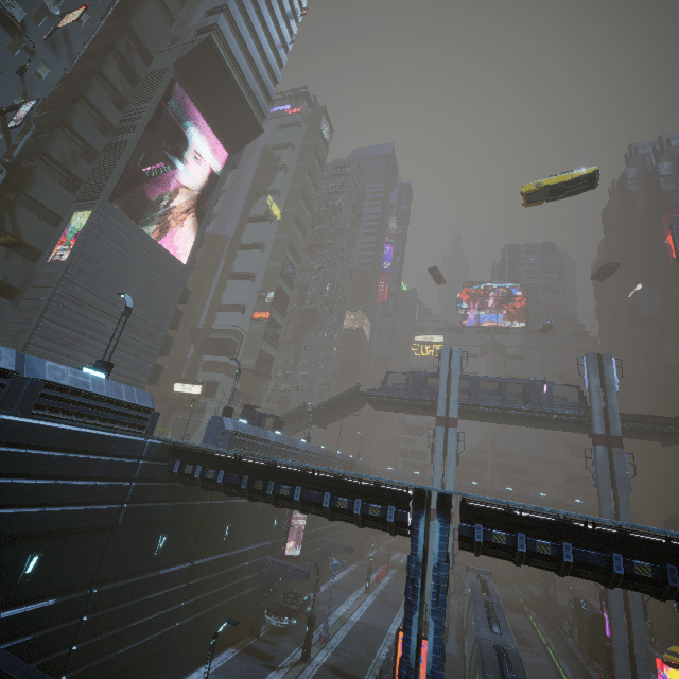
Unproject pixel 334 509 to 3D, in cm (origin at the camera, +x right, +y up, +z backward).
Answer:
(-20, -705, -1405)

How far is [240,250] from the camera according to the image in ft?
194

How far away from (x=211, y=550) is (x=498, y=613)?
21.4 m

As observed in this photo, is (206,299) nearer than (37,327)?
No

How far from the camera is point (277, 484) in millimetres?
14977

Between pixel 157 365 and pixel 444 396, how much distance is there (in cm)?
2953

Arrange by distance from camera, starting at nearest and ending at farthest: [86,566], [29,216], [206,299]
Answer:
[86,566], [29,216], [206,299]

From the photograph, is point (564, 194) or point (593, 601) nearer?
point (564, 194)

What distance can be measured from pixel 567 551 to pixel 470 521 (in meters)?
3.00

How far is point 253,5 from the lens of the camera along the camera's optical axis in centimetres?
3550

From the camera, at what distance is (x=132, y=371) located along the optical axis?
2723cm

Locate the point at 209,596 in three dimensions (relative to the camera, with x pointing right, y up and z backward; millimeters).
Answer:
(-7806, -15452, -20391)

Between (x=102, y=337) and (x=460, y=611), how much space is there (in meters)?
44.8

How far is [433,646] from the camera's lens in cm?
1120

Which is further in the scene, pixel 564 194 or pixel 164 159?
pixel 164 159

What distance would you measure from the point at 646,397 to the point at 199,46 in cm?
10448

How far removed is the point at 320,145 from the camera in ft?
240

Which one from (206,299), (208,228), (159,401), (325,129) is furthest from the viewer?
(325,129)

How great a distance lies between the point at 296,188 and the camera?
65.6 meters

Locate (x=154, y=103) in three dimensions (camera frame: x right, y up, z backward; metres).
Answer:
(-15.37, 19.60, -28.19)

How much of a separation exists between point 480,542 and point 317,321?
63026 mm

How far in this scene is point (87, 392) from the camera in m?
13.9

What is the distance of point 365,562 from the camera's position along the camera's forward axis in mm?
50625
